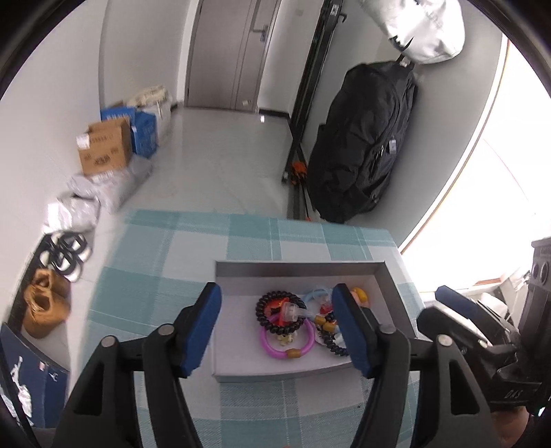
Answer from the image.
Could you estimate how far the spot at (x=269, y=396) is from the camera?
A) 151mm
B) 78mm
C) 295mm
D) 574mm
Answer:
A
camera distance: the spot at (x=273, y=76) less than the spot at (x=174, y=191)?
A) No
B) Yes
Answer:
A
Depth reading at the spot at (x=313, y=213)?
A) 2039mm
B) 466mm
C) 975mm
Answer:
C
